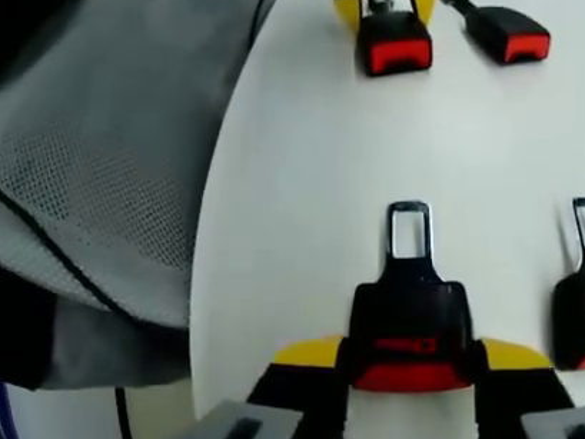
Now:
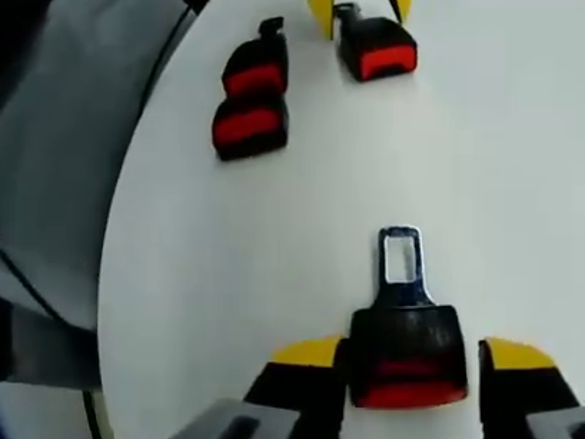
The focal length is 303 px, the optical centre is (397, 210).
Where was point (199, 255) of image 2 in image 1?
[362, 229]
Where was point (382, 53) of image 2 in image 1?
moved
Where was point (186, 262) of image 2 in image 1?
[343, 238]
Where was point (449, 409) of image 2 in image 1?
out of view
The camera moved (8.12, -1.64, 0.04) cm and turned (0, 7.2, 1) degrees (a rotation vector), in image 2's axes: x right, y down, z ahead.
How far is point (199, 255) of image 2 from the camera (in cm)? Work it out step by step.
Match in image 1: (362, 229)
Lens distortion: too large to triangulate
Estimated depth ~ 15.2 cm
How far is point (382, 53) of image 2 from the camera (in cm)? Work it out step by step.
Match in image 1: it moved, so can't triangulate
Estimated depth ~ 20.3 cm
